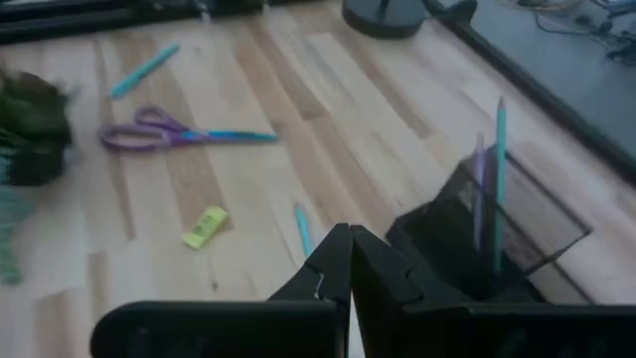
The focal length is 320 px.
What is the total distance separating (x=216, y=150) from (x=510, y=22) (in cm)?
293.4

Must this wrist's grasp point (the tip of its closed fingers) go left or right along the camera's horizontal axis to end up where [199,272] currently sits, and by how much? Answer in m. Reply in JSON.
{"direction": "left", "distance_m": 0.125}

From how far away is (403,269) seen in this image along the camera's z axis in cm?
7.2

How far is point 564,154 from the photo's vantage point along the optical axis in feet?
1.468

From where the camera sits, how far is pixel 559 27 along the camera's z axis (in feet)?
8.294

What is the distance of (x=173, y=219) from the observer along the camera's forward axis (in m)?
0.333

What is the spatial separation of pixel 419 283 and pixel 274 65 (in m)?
0.480

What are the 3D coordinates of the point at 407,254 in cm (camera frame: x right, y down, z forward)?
(9.1, 7.6, 33.2)

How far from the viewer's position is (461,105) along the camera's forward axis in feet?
1.590

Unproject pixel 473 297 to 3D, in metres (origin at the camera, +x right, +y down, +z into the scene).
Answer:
(0.150, 0.114, 0.313)

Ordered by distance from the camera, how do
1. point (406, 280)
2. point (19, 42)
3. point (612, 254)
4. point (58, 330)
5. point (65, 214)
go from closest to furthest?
1. point (406, 280)
2. point (58, 330)
3. point (65, 214)
4. point (612, 254)
5. point (19, 42)

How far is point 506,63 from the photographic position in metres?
0.537

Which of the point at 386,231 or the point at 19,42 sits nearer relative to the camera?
the point at 386,231

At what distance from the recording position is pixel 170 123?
39.4 centimetres

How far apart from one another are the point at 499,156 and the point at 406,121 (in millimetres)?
181

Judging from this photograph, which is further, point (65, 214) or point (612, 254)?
point (612, 254)

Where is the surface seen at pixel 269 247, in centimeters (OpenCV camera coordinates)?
(-5.0, 6.7, 32.7)

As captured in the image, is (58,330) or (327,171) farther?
(327,171)

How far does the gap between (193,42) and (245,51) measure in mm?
85

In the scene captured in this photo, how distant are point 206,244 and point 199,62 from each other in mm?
295

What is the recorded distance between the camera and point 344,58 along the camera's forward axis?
522mm

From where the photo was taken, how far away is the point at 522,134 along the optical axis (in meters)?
0.462

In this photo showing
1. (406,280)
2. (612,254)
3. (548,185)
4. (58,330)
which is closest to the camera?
(406,280)

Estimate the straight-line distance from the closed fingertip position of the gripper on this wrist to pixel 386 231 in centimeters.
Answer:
25.2

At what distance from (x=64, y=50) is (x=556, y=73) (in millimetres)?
2663

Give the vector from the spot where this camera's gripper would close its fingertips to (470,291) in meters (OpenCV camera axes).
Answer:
(0.138, 0.091, 0.205)

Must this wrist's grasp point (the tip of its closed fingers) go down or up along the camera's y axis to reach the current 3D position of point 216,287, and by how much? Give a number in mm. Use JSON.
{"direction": "down", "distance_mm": 81}
